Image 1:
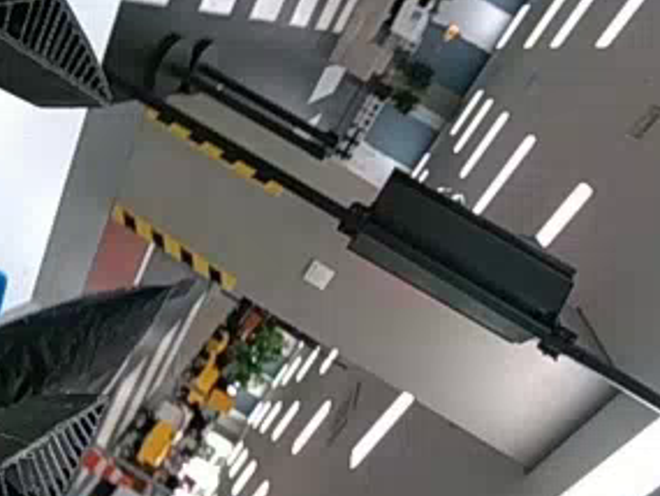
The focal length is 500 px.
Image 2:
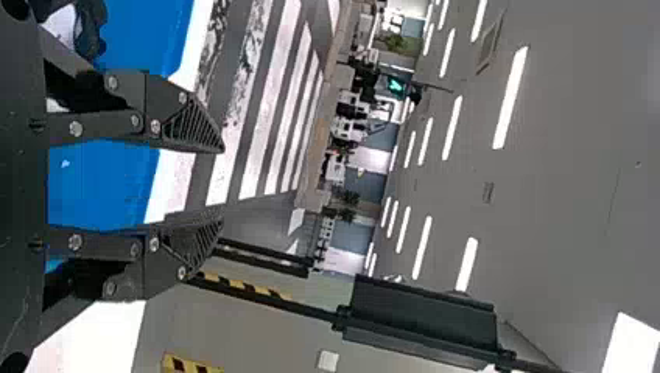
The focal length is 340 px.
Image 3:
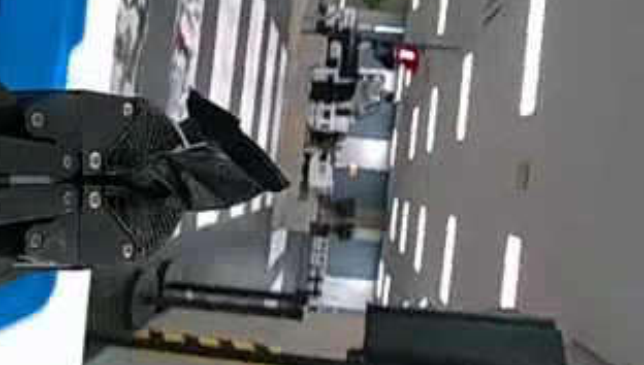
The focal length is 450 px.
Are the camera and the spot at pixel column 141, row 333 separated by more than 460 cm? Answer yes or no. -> no
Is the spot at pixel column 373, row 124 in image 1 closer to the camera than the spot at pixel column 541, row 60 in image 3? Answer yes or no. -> no
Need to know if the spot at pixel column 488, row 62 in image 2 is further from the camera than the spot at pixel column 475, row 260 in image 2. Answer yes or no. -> yes
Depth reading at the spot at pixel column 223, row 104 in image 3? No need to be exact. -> 354 cm
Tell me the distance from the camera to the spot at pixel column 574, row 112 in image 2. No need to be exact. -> 274 cm
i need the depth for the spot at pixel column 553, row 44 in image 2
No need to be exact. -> 334 cm
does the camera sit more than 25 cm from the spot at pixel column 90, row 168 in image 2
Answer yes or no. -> yes
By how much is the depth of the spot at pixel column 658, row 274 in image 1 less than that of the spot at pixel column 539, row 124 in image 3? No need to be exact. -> 109 cm
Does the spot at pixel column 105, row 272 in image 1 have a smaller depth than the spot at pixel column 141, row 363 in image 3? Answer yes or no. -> no
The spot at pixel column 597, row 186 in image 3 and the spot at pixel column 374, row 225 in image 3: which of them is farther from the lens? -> the spot at pixel column 374, row 225 in image 3
